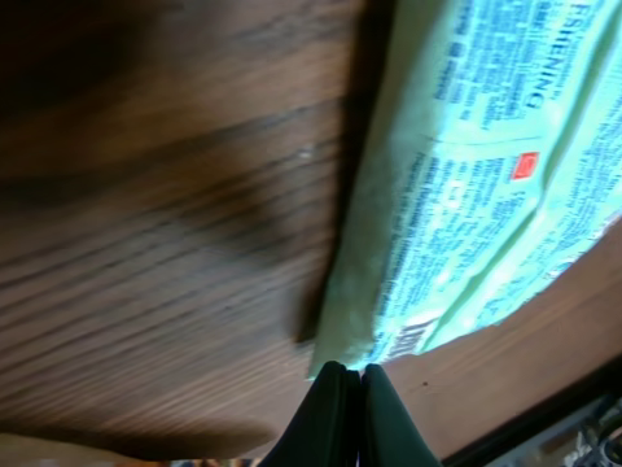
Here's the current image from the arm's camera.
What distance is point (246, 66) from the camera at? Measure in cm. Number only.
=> 6.5
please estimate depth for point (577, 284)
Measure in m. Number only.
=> 0.186
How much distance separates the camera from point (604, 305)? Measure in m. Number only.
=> 0.226
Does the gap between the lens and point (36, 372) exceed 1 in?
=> yes
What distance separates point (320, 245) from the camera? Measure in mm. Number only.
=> 99
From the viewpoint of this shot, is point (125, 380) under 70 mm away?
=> no
